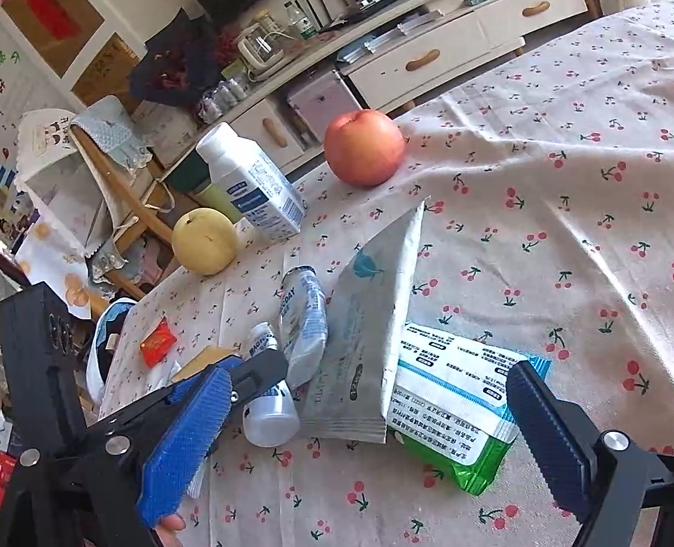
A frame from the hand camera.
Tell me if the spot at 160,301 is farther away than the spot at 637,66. Yes.
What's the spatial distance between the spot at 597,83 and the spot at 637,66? About 2.4 in.
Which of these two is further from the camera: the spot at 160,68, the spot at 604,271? The spot at 160,68.
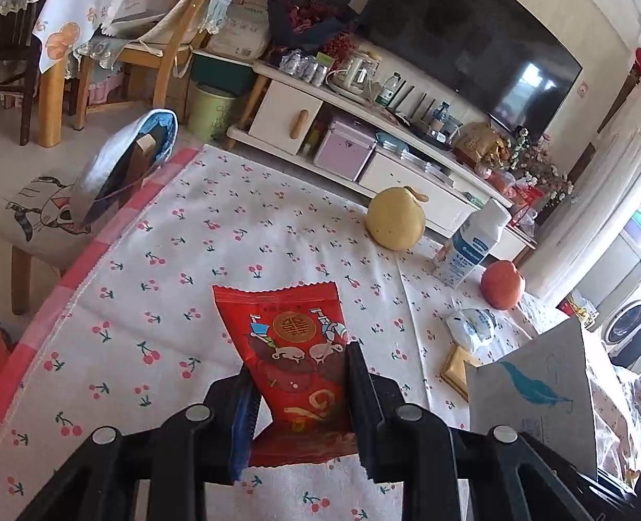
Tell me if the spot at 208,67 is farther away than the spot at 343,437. Yes.
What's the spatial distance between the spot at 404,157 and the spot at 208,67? About 39.8 in.
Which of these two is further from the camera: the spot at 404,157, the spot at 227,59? The spot at 404,157.
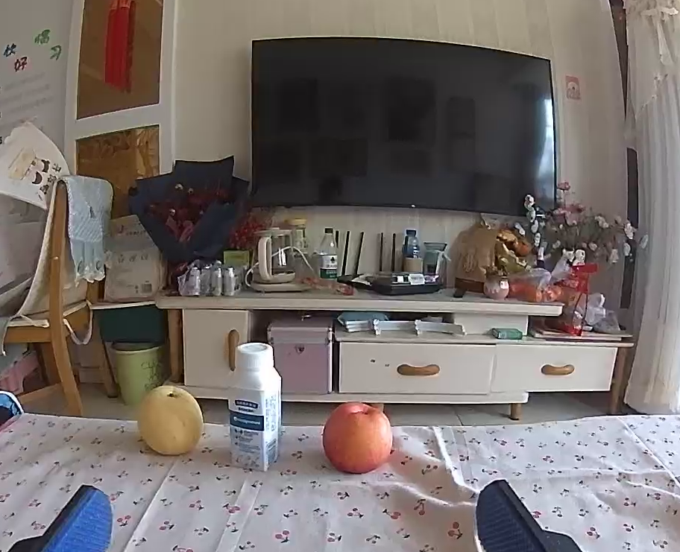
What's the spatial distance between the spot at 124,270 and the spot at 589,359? About 72.1 in.
